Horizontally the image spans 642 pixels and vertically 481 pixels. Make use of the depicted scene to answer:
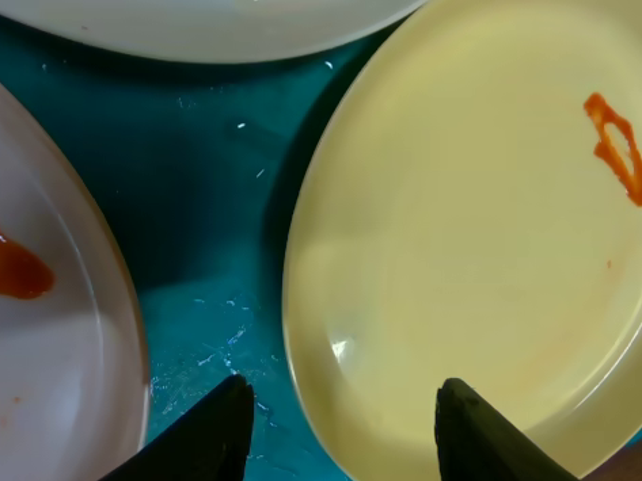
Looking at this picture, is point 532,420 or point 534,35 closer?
point 534,35

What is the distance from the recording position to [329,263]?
0.132 meters

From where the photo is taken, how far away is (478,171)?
14.1cm

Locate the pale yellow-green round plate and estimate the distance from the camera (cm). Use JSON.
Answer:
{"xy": [493, 255], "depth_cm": 15.1}

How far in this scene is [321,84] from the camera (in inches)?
4.83

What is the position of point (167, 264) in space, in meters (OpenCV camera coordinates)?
(-0.041, 0.007, 0.122)

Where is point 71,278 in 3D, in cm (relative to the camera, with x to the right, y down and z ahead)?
(-6.1, 0.9, 11.0)

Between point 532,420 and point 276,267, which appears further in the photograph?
point 532,420

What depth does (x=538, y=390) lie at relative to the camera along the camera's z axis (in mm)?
174

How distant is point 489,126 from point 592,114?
0.042 m

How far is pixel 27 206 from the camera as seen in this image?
0.104m

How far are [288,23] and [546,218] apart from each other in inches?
4.33

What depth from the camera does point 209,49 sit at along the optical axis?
10.2 centimetres

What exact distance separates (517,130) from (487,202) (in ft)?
0.083

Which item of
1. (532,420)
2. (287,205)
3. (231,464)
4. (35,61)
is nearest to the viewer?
(231,464)

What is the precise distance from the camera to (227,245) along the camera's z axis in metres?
0.126

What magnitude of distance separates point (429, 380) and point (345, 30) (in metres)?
0.117

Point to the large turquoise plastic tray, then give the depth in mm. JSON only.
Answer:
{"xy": [209, 159], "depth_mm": 119}

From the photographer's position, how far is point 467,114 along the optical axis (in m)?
0.135
